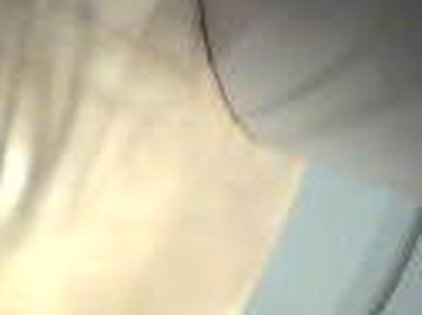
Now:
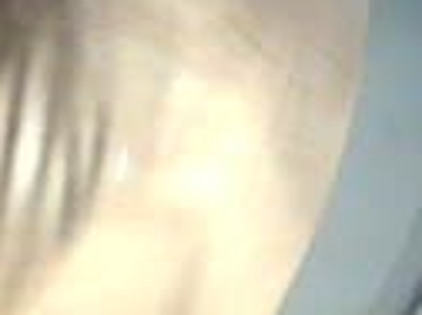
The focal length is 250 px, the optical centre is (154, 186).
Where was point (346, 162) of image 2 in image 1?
[285, 240]
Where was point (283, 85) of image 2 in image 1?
out of view
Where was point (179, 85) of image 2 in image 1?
out of view
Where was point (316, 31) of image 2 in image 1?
[211, 282]
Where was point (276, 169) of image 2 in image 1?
out of view
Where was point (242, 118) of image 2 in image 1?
out of view
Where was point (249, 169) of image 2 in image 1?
out of view
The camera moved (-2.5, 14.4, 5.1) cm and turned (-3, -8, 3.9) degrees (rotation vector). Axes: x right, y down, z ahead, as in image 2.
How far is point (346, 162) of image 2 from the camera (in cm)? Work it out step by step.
Match in image 1: (285, 240)
Lens distortion: too large to triangulate
Estimated depth ≈ 51.1 cm
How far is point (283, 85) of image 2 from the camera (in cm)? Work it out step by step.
Match in image 1: out of view, so can't triangulate
Estimated depth ≈ 11.2 cm
